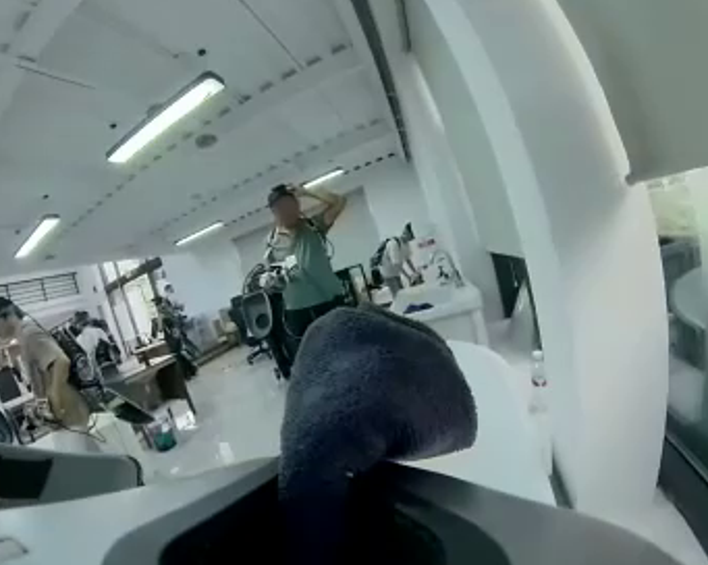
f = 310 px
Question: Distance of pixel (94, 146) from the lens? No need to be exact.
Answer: about 2.2m

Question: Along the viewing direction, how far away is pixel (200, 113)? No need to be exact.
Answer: about 2.5m

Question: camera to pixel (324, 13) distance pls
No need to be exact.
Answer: about 1.9m

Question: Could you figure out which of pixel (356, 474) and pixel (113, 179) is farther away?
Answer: pixel (113, 179)

